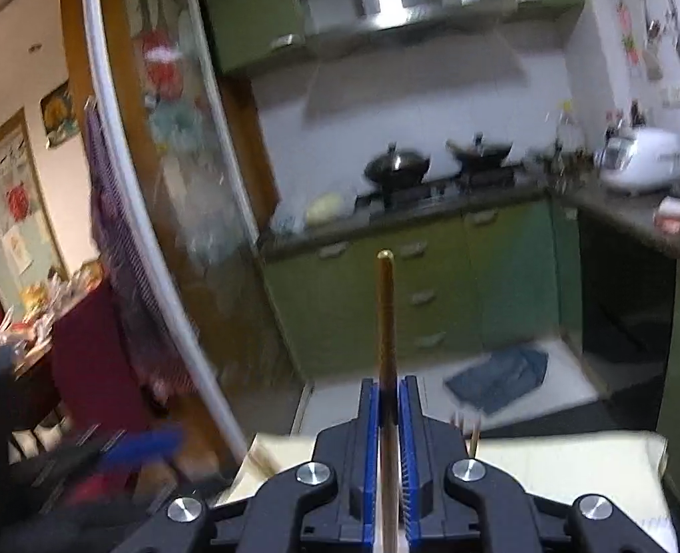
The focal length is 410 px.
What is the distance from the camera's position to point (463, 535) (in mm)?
57

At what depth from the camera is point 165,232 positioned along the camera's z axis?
1169mm

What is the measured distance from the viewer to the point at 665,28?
996 millimetres

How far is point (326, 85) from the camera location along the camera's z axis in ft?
6.717

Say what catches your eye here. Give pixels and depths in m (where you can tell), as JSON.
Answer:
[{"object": "cloth-covered worktop", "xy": [572, 457], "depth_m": 0.435}, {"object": "chopstick", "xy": [386, 360]}]

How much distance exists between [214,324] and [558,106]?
206.4cm

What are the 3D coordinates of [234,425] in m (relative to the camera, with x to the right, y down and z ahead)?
(-0.349, 0.476, 1.240)

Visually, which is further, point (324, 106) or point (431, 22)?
point (324, 106)

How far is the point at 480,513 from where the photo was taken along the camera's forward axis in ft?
0.198

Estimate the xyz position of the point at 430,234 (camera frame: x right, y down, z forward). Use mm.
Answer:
(380, -178, 1699)

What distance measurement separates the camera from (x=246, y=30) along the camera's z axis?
5.325 feet

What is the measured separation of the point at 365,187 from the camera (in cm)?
210.8

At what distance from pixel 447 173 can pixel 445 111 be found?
343 mm

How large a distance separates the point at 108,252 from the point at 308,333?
1.042m

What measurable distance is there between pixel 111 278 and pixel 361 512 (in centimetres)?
139.1

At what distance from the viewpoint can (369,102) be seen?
6.740ft

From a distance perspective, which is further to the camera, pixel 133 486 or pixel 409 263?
pixel 409 263
